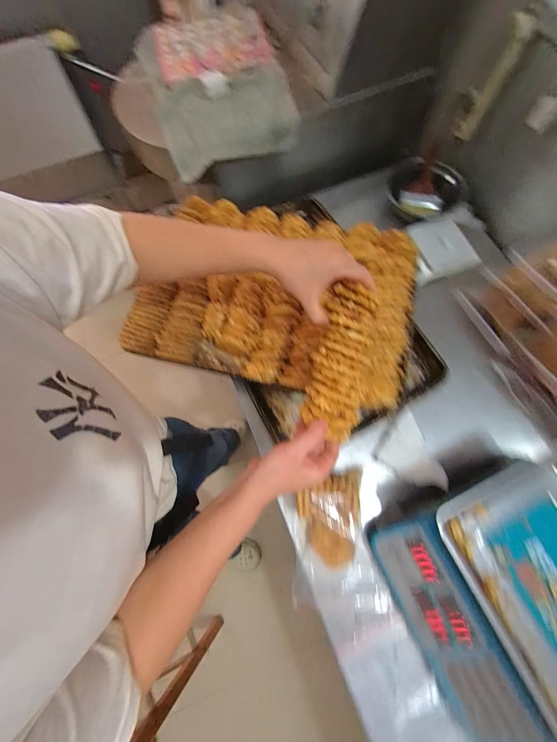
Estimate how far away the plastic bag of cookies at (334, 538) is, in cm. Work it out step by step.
Endpoints: (349, 467), (349, 596)
Real size ≈ 23.6 cm
Size in the image = 596 - 467 = 129 px
Focal length ≈ 270 px
Distance = focal length · real size / size in the image = 270 · 23.6 / 129 = 49.4 cm
